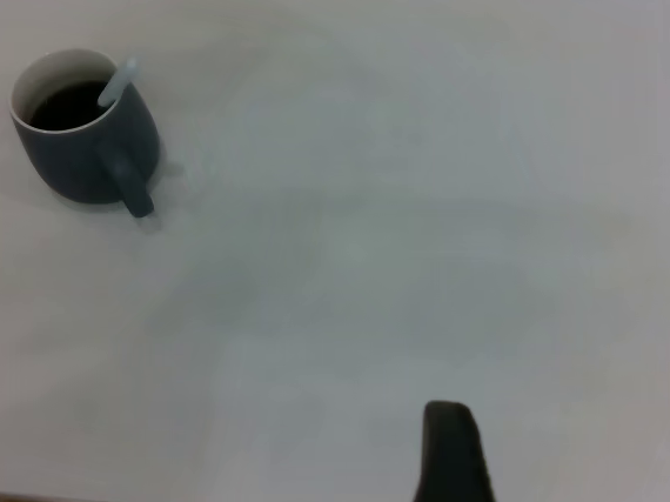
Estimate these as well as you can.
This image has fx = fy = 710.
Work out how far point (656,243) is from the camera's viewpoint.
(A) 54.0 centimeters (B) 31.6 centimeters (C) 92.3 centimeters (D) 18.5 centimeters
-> (A)
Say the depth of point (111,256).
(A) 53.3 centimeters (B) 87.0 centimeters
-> (A)
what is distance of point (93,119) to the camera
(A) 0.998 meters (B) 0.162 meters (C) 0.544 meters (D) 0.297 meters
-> (C)
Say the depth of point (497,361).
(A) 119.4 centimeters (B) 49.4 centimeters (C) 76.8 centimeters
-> (B)
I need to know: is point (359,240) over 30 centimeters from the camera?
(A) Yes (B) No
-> (A)
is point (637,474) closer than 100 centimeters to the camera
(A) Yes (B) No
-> (A)
